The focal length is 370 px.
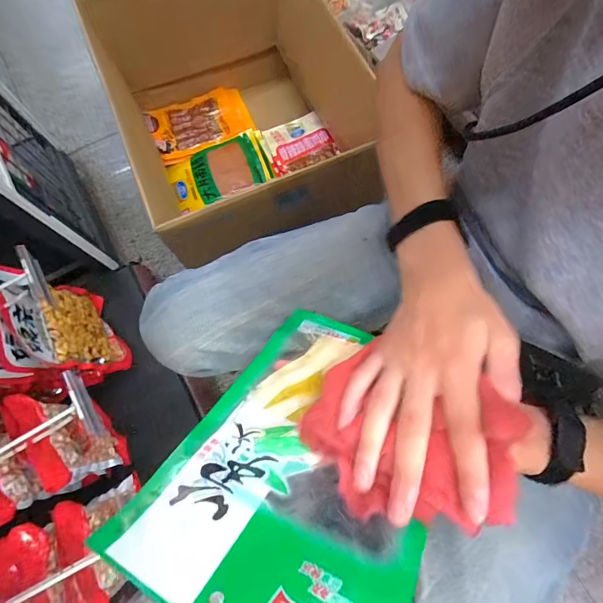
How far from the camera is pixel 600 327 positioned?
243 mm

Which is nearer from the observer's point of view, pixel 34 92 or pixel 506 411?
pixel 506 411

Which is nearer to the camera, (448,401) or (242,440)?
(448,401)

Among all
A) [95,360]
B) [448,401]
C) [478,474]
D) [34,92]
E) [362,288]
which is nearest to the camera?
[478,474]

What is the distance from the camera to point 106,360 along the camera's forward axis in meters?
0.645

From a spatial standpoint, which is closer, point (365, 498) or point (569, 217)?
point (365, 498)

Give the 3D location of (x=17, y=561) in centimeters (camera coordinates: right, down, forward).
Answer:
(-32.1, 29.4, 41.5)

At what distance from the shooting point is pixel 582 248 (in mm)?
245

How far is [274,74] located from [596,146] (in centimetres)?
88.1

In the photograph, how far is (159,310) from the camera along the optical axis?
1.285 ft

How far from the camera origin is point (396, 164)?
14.19 inches

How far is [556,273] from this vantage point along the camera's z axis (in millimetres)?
266

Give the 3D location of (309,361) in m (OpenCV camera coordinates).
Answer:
(0.007, 0.054, 0.327)

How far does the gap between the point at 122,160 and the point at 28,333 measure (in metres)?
0.634

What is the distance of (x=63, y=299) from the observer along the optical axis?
609mm

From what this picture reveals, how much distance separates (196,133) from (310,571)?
949 millimetres

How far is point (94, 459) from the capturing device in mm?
500

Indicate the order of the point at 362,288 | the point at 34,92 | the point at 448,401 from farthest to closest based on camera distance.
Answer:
the point at 34,92 → the point at 362,288 → the point at 448,401

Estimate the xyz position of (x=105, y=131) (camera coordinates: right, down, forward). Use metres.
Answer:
(-0.517, -0.449, 0.967)

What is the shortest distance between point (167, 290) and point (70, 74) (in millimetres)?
941

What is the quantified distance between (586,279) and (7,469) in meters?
0.640

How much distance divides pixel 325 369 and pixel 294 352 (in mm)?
37

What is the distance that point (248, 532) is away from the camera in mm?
213
